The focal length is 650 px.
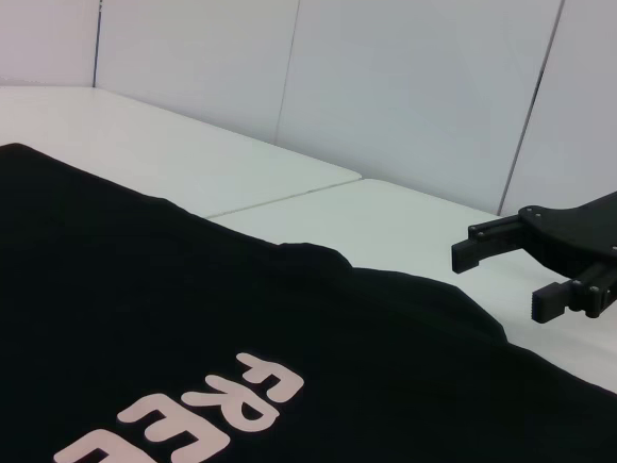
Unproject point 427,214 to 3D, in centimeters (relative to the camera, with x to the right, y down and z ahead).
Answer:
(14.2, -2.0, 77.5)

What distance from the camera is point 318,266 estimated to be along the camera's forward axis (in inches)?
20.66

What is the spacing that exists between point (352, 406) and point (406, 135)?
571mm

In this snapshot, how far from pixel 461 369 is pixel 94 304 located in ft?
0.78

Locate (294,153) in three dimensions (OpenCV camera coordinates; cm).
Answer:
(-2.1, -11.3, 93.8)

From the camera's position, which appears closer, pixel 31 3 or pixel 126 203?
pixel 126 203

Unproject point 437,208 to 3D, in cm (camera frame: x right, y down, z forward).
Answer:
(16.2, -2.9, 81.0)

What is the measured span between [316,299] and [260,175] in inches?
13.61

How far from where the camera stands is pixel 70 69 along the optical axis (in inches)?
41.17

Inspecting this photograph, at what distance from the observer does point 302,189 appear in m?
0.77

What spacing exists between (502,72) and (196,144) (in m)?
0.41

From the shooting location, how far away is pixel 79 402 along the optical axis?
1.049 ft

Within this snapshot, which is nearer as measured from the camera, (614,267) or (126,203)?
(614,267)

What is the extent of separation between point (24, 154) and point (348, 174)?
0.41 metres

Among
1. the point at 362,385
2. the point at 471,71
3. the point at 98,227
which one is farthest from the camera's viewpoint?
the point at 471,71

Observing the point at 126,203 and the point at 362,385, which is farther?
the point at 126,203

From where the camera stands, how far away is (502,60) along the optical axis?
31.25 inches

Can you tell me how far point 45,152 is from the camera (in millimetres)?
697

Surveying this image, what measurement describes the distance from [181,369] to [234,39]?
2.303ft

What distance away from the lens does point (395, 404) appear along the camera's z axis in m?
0.37

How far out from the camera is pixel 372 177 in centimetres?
90.7

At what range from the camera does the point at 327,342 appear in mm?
419

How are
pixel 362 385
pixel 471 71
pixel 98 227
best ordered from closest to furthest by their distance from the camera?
pixel 362 385
pixel 98 227
pixel 471 71
